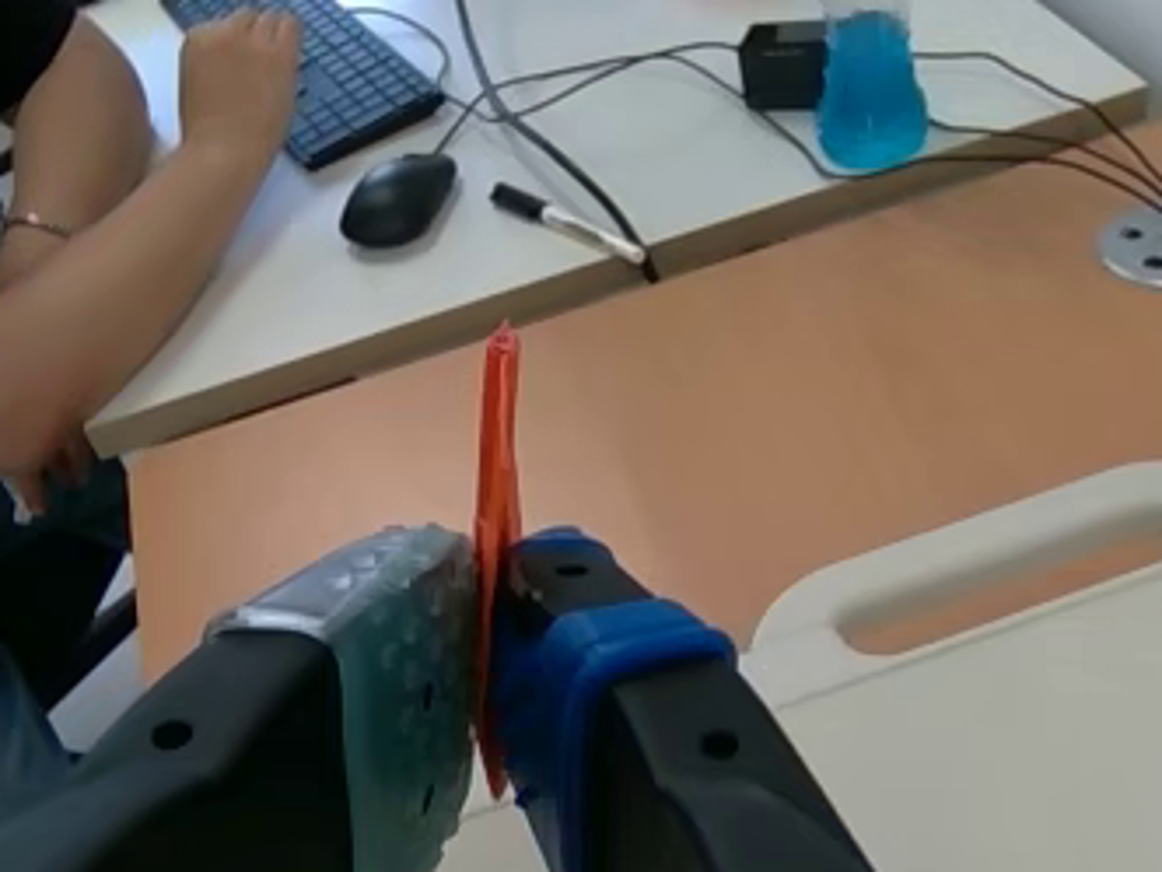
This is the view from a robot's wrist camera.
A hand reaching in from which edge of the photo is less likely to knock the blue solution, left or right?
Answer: left
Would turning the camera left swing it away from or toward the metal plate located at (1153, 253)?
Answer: away from
